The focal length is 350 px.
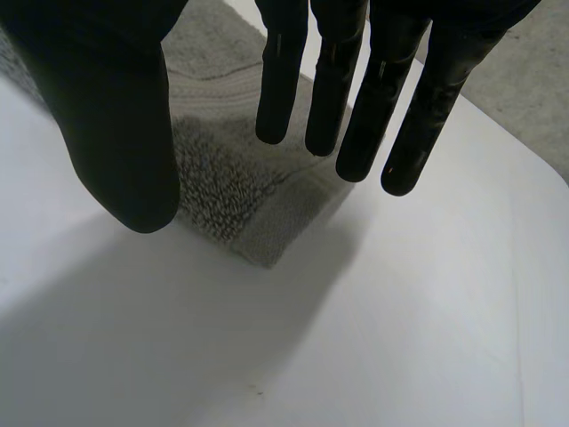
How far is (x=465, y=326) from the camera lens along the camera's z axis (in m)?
0.289

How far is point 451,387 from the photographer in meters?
0.255

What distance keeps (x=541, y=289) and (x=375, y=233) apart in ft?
0.694

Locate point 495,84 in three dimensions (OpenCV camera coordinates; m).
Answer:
(0.363, -0.213, 0.588)

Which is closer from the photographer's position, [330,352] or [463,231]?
[330,352]

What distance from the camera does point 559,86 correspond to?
0.549m

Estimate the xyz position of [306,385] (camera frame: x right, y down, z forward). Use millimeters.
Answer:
(15, 105, 208)

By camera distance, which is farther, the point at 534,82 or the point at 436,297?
the point at 534,82

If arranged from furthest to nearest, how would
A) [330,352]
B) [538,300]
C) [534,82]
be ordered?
[534,82], [538,300], [330,352]

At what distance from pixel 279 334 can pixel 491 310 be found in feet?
0.699

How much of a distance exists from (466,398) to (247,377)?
0.173m

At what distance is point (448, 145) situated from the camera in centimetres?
46.0

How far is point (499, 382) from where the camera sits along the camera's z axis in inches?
10.92

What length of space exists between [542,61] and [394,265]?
0.497 m

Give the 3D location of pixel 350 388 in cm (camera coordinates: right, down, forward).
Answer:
(4.4, 11.2, 22.0)

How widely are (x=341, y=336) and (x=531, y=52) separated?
57.8cm

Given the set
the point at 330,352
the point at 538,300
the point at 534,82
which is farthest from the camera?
the point at 534,82

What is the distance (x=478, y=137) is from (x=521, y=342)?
1.064ft

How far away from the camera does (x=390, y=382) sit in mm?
235

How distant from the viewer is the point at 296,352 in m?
0.215

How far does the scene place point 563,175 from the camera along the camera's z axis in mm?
600

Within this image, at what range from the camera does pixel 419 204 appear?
34.3 cm
